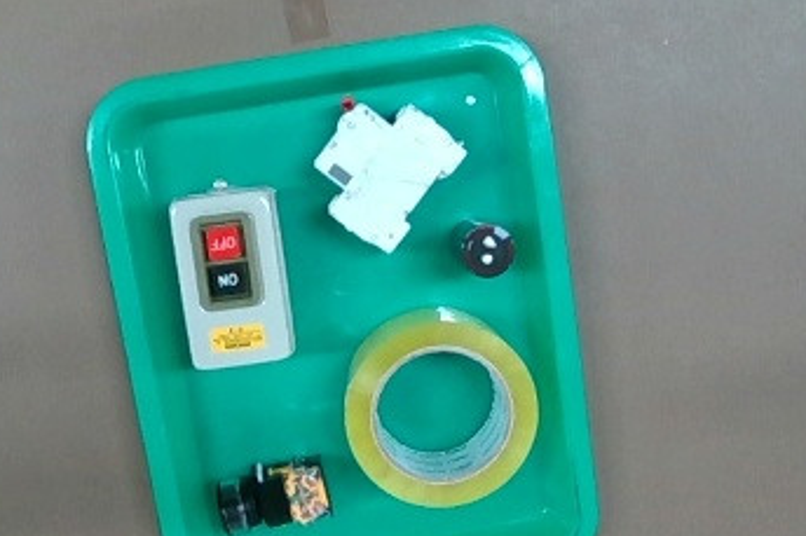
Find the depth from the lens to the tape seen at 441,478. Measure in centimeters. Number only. 53.2
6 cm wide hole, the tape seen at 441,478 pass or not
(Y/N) N
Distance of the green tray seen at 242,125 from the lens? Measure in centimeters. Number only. 54.0
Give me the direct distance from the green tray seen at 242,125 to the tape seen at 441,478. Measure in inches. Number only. 9.4
